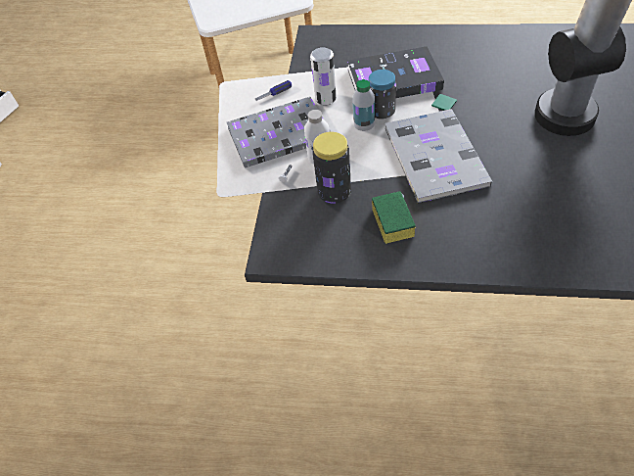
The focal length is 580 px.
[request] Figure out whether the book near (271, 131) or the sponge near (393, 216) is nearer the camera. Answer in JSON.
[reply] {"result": "sponge"}
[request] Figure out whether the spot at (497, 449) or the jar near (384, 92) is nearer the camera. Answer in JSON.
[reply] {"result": "jar near (384, 92)"}
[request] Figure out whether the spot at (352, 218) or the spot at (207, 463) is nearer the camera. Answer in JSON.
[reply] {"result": "spot at (352, 218)"}
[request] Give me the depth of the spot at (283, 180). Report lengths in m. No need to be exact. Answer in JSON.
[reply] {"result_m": 1.3}
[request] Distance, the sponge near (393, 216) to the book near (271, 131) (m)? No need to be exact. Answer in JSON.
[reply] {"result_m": 0.4}
